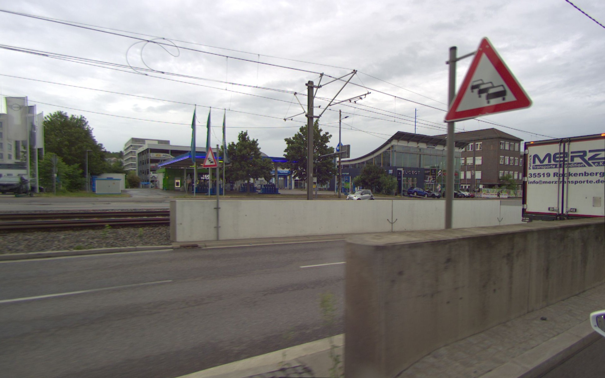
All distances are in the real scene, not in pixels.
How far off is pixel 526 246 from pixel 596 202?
9.90 metres

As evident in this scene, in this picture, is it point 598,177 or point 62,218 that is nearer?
point 598,177

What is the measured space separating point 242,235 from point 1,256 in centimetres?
646

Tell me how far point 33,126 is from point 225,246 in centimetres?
3017

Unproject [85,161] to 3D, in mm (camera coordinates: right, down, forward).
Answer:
(-34205, -4524, 48483)

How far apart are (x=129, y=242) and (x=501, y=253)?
372 inches

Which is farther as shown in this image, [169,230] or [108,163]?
[108,163]

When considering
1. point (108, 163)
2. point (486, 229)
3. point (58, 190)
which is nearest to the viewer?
point (486, 229)

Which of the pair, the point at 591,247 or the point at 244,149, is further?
the point at 244,149

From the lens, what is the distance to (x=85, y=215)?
13.2 m

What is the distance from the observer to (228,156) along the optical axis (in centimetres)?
3693

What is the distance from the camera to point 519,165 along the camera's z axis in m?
11.9

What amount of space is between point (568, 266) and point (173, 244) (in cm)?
951

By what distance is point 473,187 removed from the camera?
222 ft

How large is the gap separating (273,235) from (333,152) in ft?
109

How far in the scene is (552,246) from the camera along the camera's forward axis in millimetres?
3960

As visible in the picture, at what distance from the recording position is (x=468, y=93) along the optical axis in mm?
3197

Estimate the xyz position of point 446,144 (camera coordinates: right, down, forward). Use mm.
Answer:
(31556, -10072, 69247)

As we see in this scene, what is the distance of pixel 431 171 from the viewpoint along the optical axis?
66755 mm

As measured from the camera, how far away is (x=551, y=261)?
156 inches

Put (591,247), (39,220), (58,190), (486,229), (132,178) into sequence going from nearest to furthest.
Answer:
(591,247), (39,220), (486,229), (58,190), (132,178)

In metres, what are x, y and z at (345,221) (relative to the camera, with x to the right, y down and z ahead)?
(1.84, 1.35, 14.17)

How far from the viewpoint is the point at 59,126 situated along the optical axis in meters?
45.7
